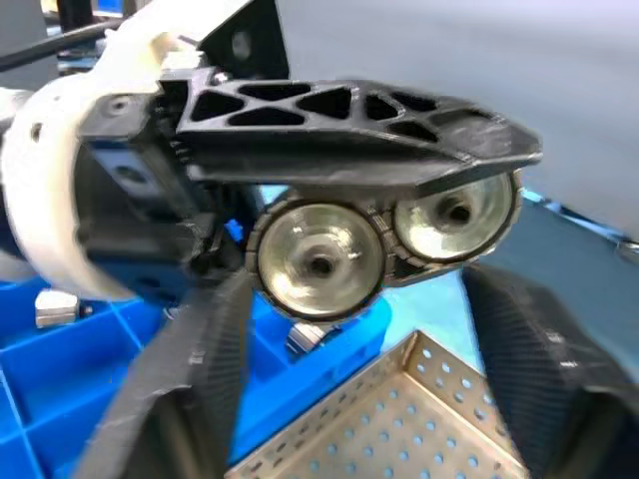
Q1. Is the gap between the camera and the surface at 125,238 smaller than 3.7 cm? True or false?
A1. false

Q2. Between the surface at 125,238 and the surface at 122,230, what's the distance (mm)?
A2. 2 mm

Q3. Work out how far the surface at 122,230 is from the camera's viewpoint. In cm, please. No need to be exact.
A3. 9 cm

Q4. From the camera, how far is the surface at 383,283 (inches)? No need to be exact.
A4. 4 in

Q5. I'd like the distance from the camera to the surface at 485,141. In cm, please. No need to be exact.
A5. 7 cm

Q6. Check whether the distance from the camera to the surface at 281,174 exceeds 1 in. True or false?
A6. true

